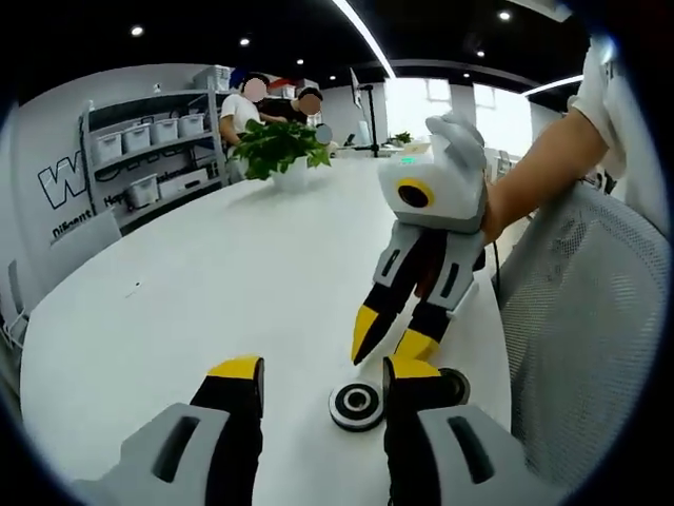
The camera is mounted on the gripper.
(1) How far back from the lens is the wheel seen at <356, 404> in cm? Tell me briefly.
Solution: Roughly 13.4 cm.
(2) Ranking point <264, 430> and point <183, 271> by distance from the camera, which comes out farther? Answer in a sentence.
Solution: Point <183, 271>, it's more distant.
(3) From the camera, how far is point <468, 189> in cm? Answer in a sentence.
Solution: Point <468, 189> sits about 12.2 cm away.
